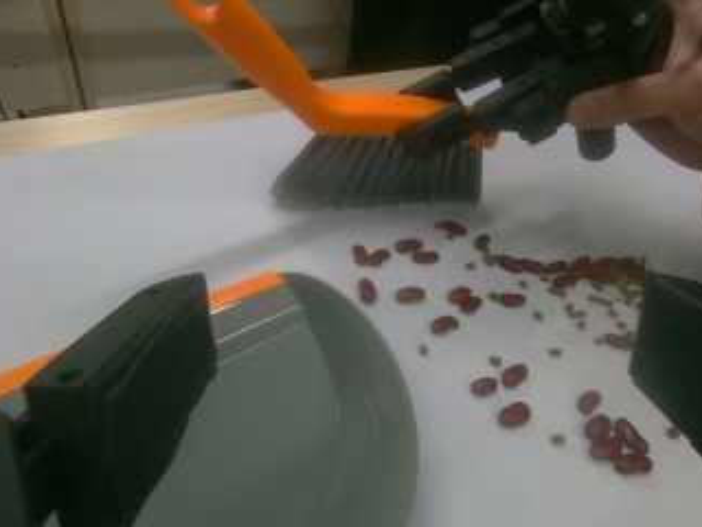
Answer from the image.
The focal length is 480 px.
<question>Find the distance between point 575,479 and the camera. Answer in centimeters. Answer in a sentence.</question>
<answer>Point 575,479 appears at a camera distance of 18 cm.</answer>
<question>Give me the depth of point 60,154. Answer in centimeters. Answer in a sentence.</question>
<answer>In camera coordinates, point 60,154 has a depth of 32 cm.</answer>
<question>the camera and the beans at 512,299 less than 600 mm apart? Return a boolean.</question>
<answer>true</answer>
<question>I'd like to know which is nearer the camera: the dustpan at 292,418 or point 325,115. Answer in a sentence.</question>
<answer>Depth-wise, of the dustpan at 292,418 and point 325,115, the nearer is the dustpan at 292,418.</answer>
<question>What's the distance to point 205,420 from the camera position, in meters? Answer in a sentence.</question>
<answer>The camera is separated from point 205,420 by 0.18 m.</answer>
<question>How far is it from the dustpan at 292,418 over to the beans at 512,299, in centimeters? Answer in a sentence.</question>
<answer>The distance of the dustpan at 292,418 from the beans at 512,299 is about 14 cm.</answer>
